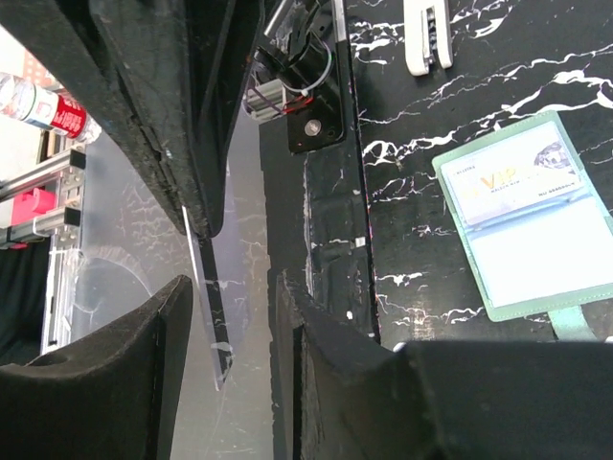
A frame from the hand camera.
Query: Please determine whether the pale credit card exceeds 20 inches in straight-line distance from the gripper's fingertips. Return JSON.
Result: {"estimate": false}
Query: From the card holder near (x=550, y=258), is the gripper toward the right or left edge of the image? Return JSON.
Result: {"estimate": "left"}
Query: To get the pale credit card onto the card holder near (x=550, y=258), is the required image direction down or up? Return JSON.
Result: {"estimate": "down"}
Query: If the gripper moves 6 inches straight forward, do its fingertips undershoot the position level with the card holder near (x=550, y=258)? Return JSON.
Result: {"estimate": false}
